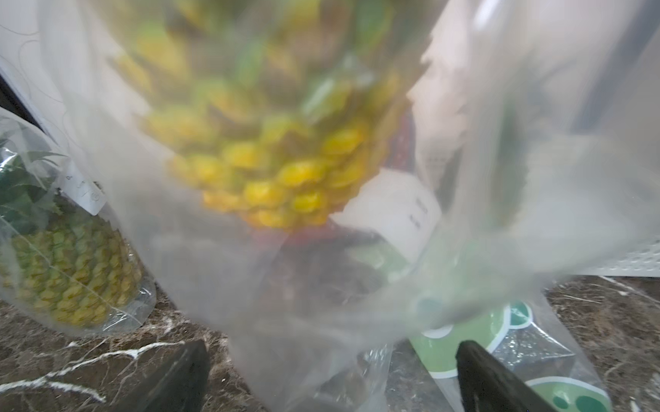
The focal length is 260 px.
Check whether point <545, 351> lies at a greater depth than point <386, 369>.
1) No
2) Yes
1)
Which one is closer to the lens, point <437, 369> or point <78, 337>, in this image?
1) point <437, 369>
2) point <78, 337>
1)
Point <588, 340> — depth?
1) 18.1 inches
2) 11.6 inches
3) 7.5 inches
2)
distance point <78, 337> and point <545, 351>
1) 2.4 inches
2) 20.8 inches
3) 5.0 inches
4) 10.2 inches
2)
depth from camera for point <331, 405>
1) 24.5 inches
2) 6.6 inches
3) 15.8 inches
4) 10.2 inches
4)
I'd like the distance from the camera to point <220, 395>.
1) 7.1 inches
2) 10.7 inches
2)
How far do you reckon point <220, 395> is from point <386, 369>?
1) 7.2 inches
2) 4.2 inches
1)
